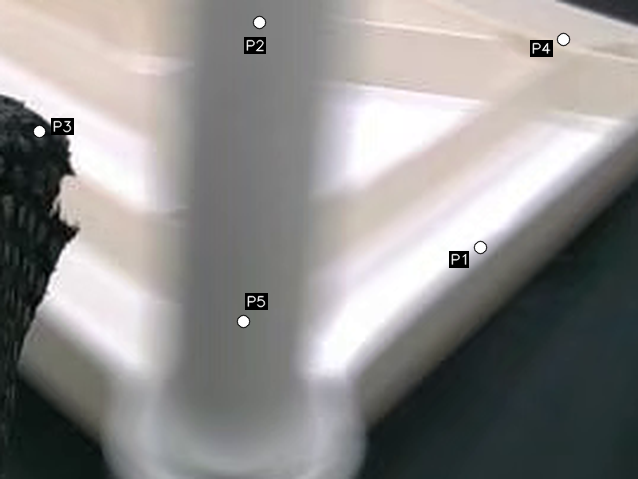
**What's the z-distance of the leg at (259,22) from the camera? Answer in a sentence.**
The estimated depth of the leg at (259,22) from the camera is 15.5 centimeters.

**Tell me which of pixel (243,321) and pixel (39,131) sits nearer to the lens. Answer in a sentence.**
Comparing pixel (243,321) and pixel (39,131), the smaller distance from the camera belongs to pixel (39,131).

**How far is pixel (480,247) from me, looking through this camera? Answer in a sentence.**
The range from the camera to pixel (480,247) is 31.7 centimeters.

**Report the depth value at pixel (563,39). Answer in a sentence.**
Seen from the camera, pixel (563,39) lies at a depth of 47.2 centimeters.

